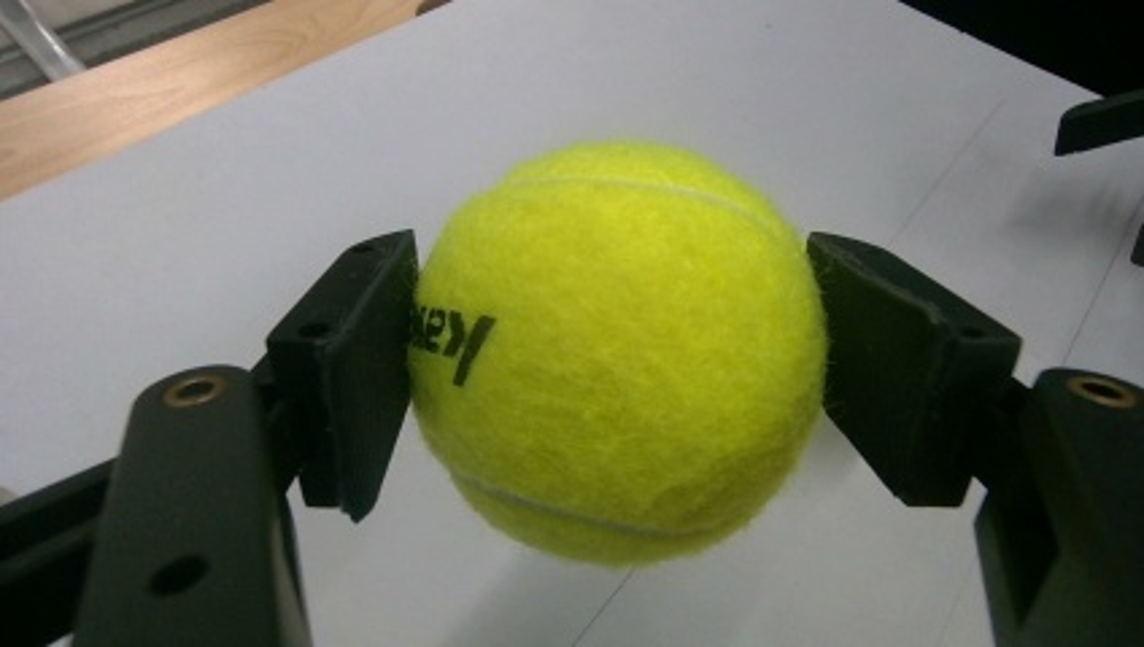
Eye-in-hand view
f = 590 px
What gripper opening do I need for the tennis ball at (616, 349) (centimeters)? 6.6 centimeters
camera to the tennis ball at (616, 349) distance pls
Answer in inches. 3.2 inches
